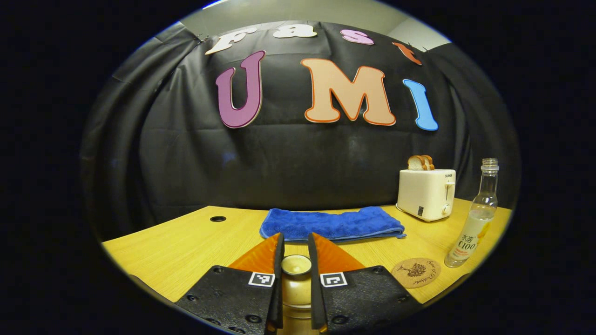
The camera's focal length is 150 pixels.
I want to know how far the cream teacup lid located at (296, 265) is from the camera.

0.098 m.

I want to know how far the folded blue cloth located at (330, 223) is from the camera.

0.311 m.

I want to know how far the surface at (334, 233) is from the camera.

0.260 m.

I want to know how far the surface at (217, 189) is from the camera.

0.521 m.

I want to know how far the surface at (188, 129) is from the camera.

0.479 m.

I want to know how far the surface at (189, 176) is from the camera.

0.494 m.

